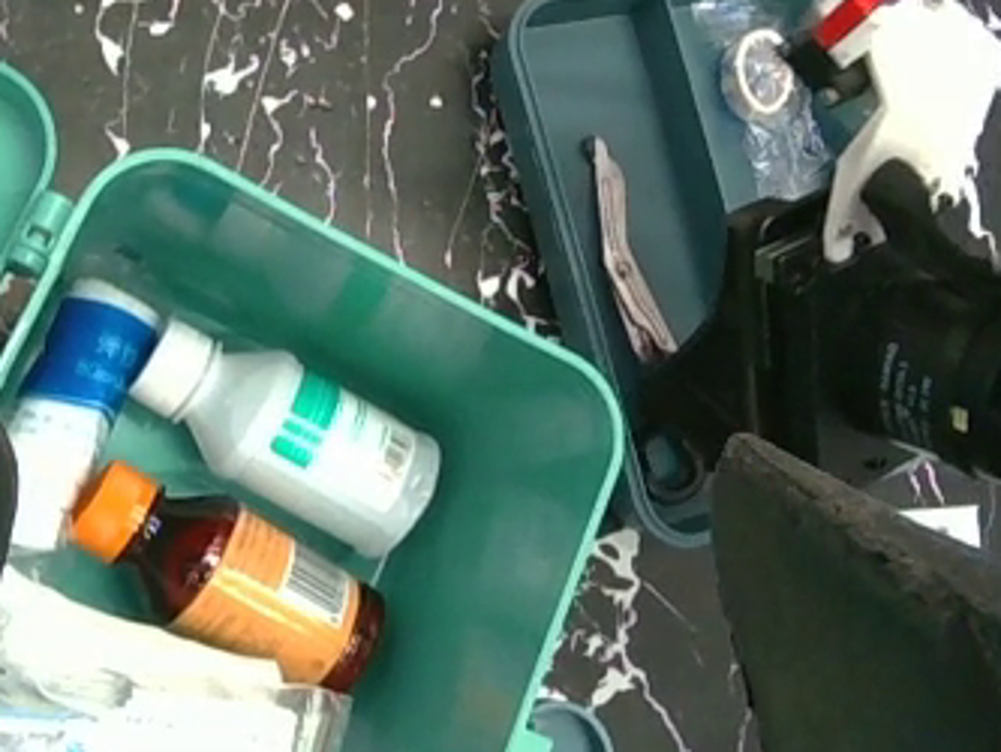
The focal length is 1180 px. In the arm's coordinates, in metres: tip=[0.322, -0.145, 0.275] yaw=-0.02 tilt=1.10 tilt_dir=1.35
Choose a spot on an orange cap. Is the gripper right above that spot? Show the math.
Orange cap: pixel (121, 497)
Where the gripper would land: (91, 508)
Offset right in the picture ≈ 0.008 m
Offset up in the picture ≈ 0.003 m
Picture right, in the arm's axes = (cos(yaw), sin(yaw)) = (cos(-0.02), sin(-0.02)) = (1.000, -0.020)
Picture up, in the arm's axes = (-sin(yaw), cos(yaw)) = (0.020, 1.000)
Move = offset right · picture right + offset up · picture up = 0.008 · (1.000, -0.020) + 0.003 · (0.020, 1.000) = (0.008, 0.003) m
Target = tip + move = (0.322, -0.145) + (0.008, 0.003) = (0.330, -0.142) m
Distance to move = √(0.008² + 0.003²) = 0.009 m
Lined up (within 0.02 m)? 0.009 < 0.02, so yes
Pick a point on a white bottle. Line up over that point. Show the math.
White bottle: pixel (275, 425)
Where the gripper would land: (91, 508)
Offset right in the picture ≈ 0.053 m
Offset up in the picture ≈ 0.025 m
Picture right, in the arm's axes = (cos(yaw), sin(yaw)) = (cos(-0.02), sin(-0.02)) = (1.000, -0.020)
Picture up, in the arm's axes = (-sin(yaw), cos(yaw)) = (0.020, 1.000)
Move = offset right · picture right + offset up · picture up = 0.053 · (1.000, -0.020) + 0.025 · (0.020, 1.000) = (0.053, 0.024) m
Target = tip + move = (0.322, -0.145) + (0.053, 0.024) = (0.375, -0.121) m
Distance to move = √(0.053² + 0.024²) = 0.058 m
Lined up before the move (within 0.02 m)? 0.058 ≥ 0.02, so no
